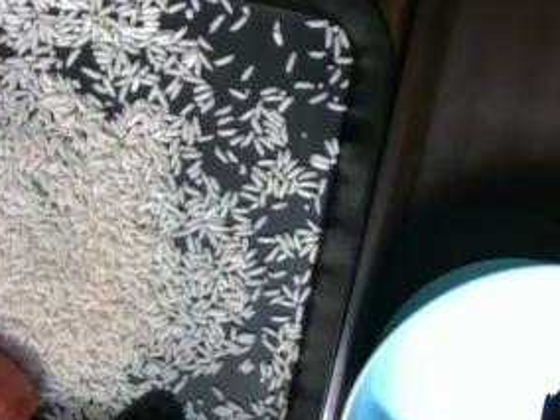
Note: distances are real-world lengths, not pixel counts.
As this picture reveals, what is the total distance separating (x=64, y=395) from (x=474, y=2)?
7.68 inches

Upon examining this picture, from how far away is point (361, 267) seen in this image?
0.21m

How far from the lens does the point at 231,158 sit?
0.712 ft

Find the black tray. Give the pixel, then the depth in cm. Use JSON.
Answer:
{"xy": [357, 213], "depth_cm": 20.9}

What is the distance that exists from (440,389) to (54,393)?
0.449ft

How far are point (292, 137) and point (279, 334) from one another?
7.0 centimetres

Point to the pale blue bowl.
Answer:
(533, 393)

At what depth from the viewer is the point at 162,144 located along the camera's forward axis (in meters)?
0.22

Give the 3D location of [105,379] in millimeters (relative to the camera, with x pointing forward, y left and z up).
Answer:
(235, 60, -60)

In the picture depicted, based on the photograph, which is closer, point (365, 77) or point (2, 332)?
point (365, 77)

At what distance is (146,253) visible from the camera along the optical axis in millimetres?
225

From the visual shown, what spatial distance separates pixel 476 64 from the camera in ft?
0.67

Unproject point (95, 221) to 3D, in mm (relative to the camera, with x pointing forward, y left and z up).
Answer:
(224, 61, -4)

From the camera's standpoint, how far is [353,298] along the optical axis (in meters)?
0.21

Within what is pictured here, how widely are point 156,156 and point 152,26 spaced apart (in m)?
0.04

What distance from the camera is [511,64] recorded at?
0.667ft

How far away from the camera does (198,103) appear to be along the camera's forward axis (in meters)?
0.21
